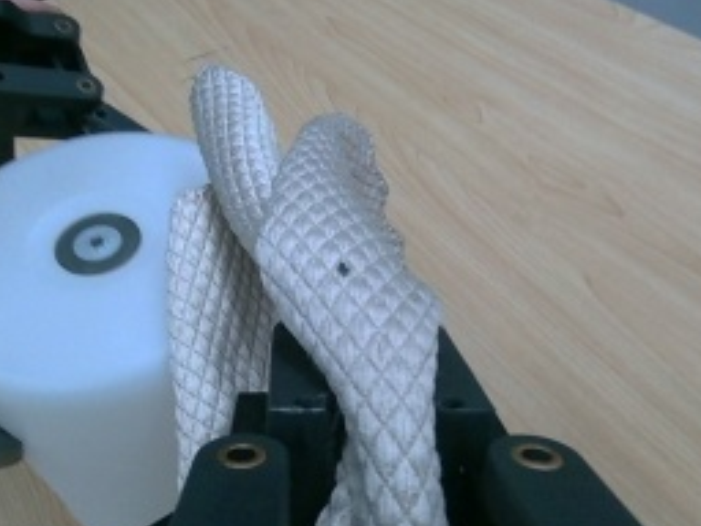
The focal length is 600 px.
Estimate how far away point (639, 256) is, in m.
0.287
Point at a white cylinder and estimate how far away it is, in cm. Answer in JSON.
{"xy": [39, 278], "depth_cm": 13.0}
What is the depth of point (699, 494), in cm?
21.8
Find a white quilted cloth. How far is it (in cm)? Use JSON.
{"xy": [286, 242], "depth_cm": 8.9}
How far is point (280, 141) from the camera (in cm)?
34.6
